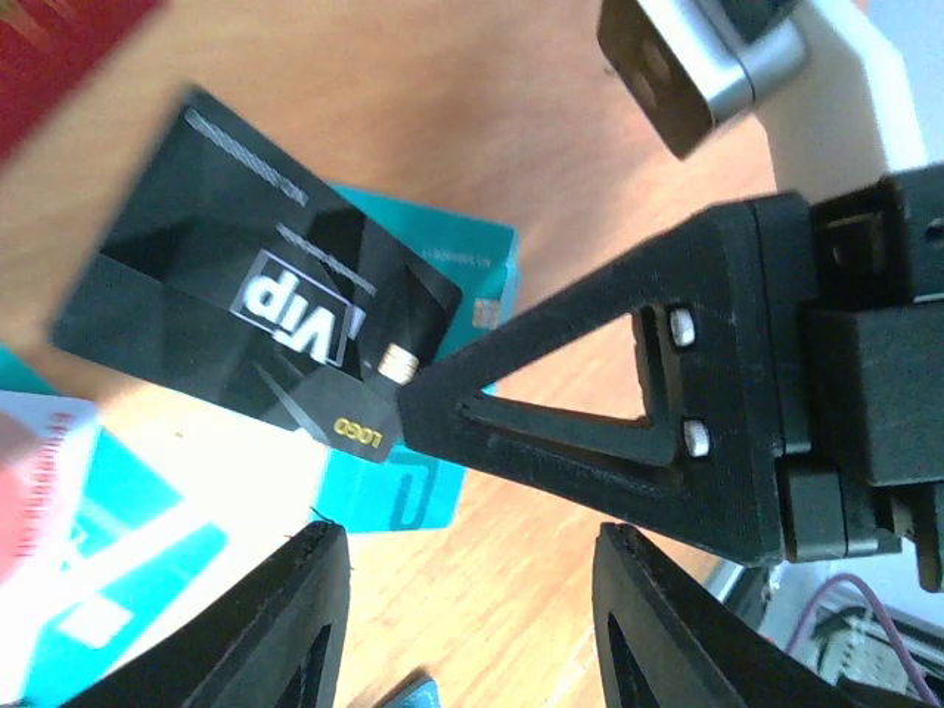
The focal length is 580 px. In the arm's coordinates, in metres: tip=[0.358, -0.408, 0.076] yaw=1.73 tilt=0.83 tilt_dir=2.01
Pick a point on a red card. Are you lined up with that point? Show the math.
Red card: pixel (53, 40)
Spot straight below the gripper: (288, 449)
Gap right in the image ≈ -0.035 m
Gap up in the image ≈ 0.082 m
Image right, in the arm's axes = (cos(yaw), sin(yaw)) = (cos(1.73), sin(1.73)) = (-0.159, 0.987)
Image up, in the arm's axes = (-sin(yaw), cos(yaw)) = (-0.987, -0.159)
Move = gap right · image right + gap up · image up = -0.035 · (-0.159, 0.987) + 0.082 · (-0.987, -0.159) = (-0.075, -0.048) m
Goal = tip + move = (0.358, -0.408) + (-0.075, -0.048) = (0.283, -0.456) m
Length of the move = √((-0.075)² + (-0.048)²) = 0.089 m
Lined up (within 0.02 m)? 0.089 ≥ 0.02, so no
